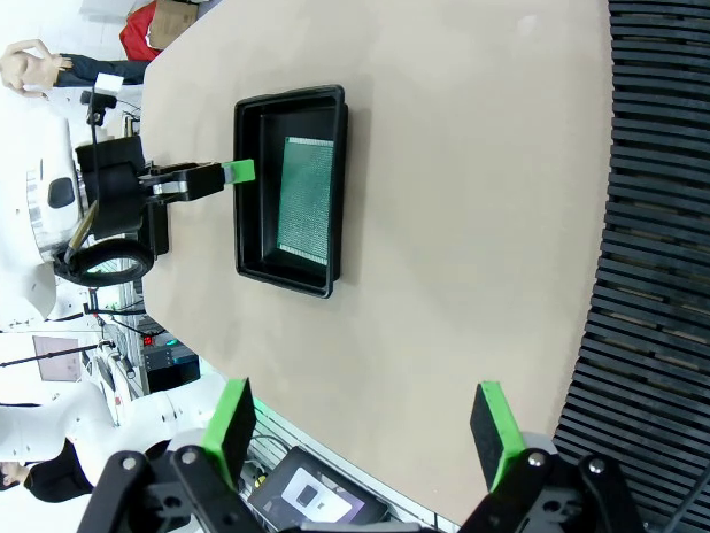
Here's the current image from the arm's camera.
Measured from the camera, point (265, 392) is 52.5 cm away.
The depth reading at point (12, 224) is 25.6 cm.
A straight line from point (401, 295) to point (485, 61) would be 20.0 cm long.
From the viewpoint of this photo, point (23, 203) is 25.6 cm away.
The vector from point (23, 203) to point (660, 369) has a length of 46.4 cm.
